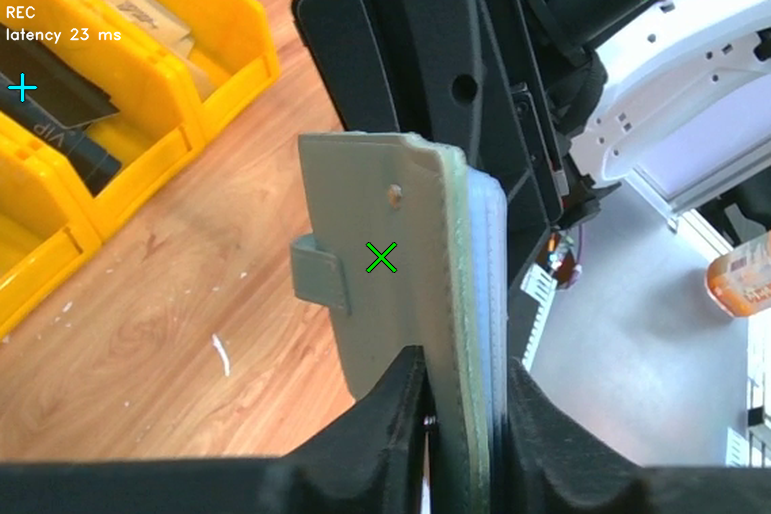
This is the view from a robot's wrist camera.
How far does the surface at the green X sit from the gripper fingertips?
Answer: 37 millimeters
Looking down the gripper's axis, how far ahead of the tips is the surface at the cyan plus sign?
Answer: 280 millimeters
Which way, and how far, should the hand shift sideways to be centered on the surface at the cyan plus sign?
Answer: left: 318 millimeters
